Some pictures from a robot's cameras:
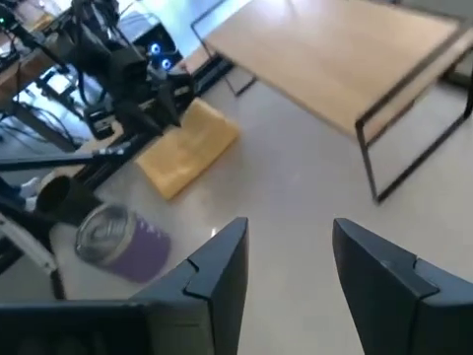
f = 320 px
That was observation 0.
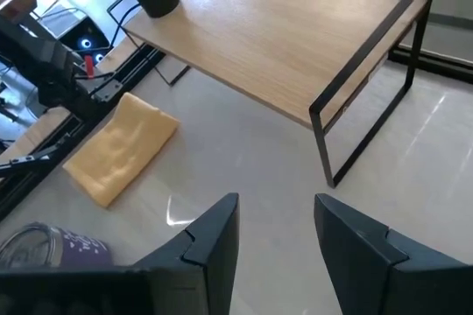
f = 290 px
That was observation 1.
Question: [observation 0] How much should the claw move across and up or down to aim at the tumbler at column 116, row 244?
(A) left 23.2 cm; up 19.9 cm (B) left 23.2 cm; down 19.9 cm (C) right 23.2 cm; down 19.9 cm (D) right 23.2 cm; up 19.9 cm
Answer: (B)

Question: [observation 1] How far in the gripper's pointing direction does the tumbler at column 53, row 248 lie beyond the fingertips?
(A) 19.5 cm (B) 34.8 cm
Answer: (A)

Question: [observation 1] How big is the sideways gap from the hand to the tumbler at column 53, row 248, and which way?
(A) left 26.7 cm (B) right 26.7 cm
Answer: (A)

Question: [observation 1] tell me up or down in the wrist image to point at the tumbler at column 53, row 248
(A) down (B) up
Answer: (A)

